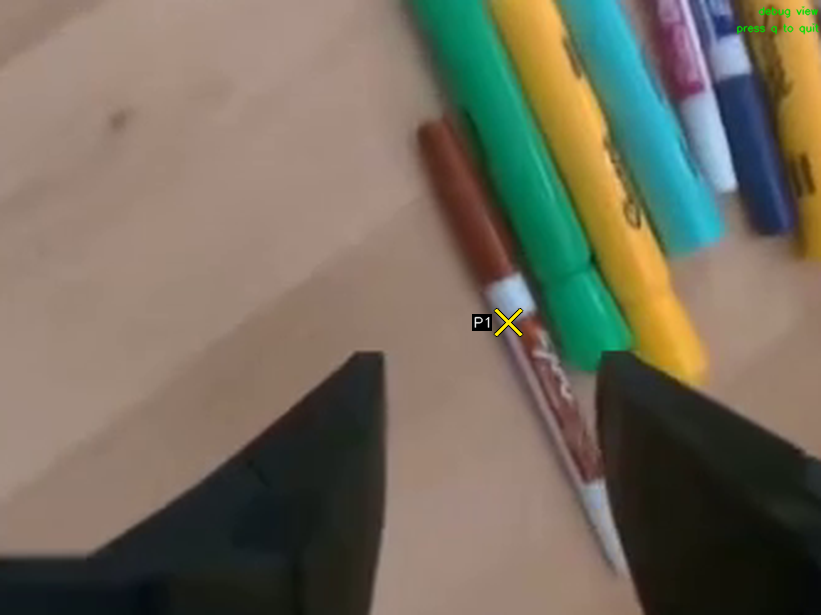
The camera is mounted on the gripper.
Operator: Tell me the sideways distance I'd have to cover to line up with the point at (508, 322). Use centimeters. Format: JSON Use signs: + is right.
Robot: {"right_cm": 1.8}
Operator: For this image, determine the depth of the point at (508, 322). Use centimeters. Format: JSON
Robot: {"estimate_cm": 21.6}
